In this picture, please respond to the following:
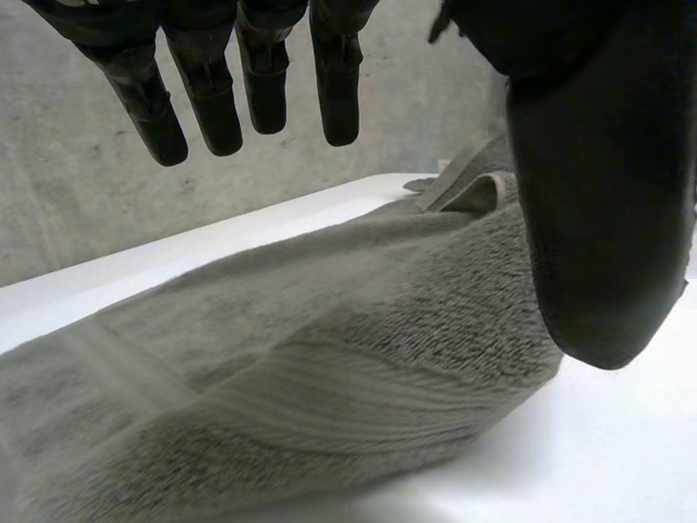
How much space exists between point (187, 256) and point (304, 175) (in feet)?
1.166

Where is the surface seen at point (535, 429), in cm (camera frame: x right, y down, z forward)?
(8.9, 7.9, 20.4)

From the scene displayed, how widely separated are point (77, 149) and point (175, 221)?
168 mm

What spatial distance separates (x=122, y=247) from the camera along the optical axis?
2.130 feet

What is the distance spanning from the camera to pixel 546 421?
20.8cm

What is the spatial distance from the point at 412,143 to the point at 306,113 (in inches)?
12.41

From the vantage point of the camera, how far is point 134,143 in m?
0.636

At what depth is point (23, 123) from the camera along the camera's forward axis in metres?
0.548

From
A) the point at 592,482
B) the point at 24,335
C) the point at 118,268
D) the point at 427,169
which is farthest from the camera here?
the point at 427,169

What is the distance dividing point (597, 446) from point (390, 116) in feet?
2.917

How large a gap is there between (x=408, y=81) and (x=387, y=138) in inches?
5.92

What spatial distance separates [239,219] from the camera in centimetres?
73.5

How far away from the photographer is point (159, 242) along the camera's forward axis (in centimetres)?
66.3

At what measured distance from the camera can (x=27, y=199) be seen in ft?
1.847

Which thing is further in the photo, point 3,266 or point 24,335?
point 3,266

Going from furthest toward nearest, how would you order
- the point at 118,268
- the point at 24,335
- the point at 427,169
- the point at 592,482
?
1. the point at 427,169
2. the point at 118,268
3. the point at 24,335
4. the point at 592,482

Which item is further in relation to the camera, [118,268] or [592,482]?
[118,268]

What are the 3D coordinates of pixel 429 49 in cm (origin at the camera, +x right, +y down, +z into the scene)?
(19.2, -51.8, 102.1)

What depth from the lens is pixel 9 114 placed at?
0.537 m

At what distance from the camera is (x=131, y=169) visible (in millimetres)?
640

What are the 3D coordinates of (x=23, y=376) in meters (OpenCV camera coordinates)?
(-0.231, 0.079, 0.300)

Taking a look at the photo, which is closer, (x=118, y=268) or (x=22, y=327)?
(x=22, y=327)
